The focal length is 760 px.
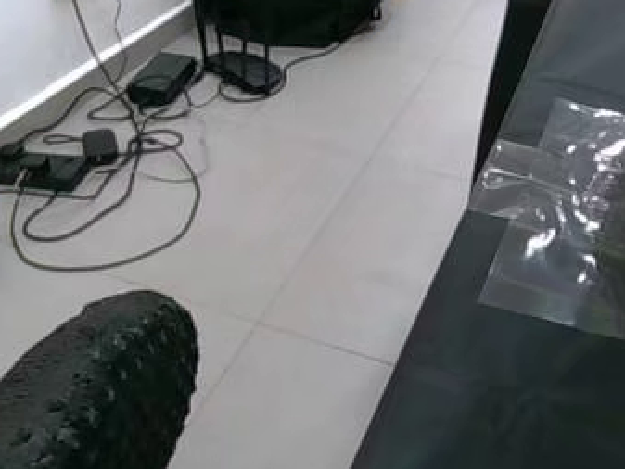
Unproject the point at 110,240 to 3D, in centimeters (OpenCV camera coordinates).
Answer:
(-34.6, 1.0, 133.1)

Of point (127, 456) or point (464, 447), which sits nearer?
point (127, 456)

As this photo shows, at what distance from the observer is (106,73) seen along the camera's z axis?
5.577 ft

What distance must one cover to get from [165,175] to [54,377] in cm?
143.3

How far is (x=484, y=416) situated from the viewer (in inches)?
7.79

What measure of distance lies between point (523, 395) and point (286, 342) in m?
0.955

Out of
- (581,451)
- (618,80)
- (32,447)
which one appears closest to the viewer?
(32,447)

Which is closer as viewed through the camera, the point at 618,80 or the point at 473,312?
the point at 473,312

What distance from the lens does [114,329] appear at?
0.083m

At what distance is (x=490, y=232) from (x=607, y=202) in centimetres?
5.1

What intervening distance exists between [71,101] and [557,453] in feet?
5.170

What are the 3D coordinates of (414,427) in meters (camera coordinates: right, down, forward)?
(0.027, 0.051, 0.196)

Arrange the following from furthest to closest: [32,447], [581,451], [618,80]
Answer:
[618,80] > [581,451] > [32,447]

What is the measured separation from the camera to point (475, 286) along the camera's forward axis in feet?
0.794

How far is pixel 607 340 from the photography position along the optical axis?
21.9cm

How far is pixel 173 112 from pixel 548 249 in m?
1.471

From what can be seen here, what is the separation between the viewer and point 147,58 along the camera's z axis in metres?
1.815

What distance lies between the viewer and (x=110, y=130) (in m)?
1.556

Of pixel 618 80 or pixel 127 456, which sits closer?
pixel 127 456

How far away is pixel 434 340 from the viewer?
8.75 inches

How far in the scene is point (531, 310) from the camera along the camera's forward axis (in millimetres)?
232

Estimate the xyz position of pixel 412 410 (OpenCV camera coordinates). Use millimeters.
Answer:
(27, 47, 200)

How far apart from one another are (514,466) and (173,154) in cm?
140.0
